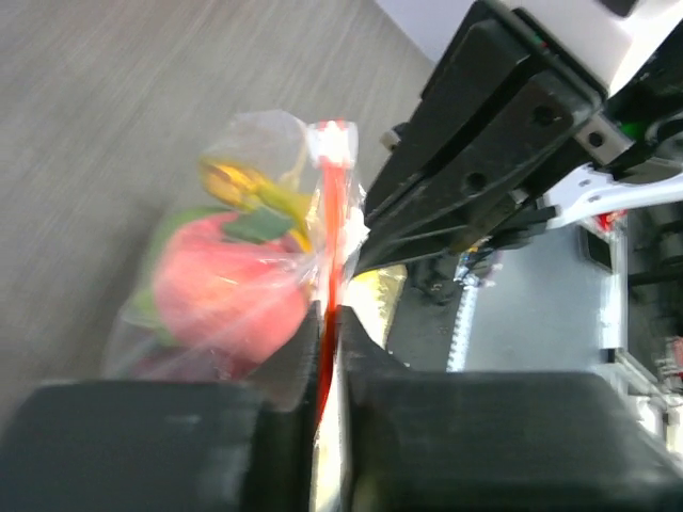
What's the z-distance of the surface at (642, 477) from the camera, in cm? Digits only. 2.9
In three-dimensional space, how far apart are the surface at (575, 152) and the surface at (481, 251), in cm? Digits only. 42.3
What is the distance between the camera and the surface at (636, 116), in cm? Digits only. 22.8
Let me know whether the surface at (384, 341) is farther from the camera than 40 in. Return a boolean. False
